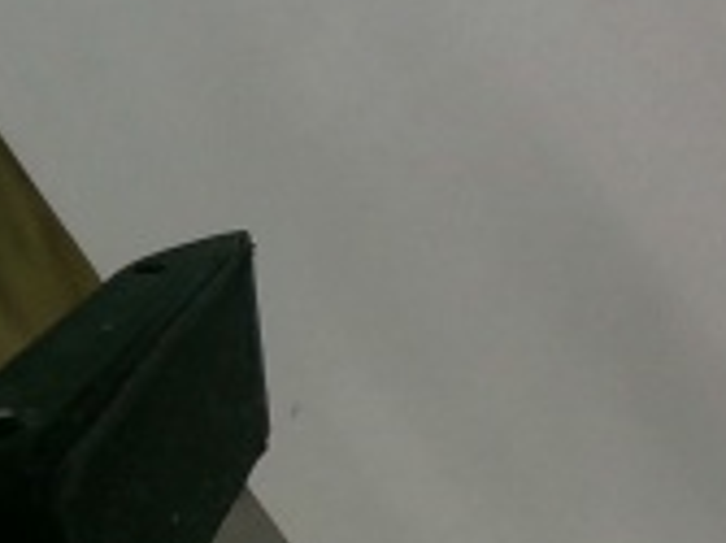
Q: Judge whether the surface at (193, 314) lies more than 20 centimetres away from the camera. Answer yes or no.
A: no
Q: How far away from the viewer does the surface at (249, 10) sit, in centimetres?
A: 23.8 centimetres
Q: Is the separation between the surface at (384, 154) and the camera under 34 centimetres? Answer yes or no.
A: yes
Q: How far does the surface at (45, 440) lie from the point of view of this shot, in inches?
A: 2.8 inches
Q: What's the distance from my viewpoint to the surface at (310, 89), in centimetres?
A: 23.3 centimetres
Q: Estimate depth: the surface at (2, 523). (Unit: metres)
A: 0.070 metres
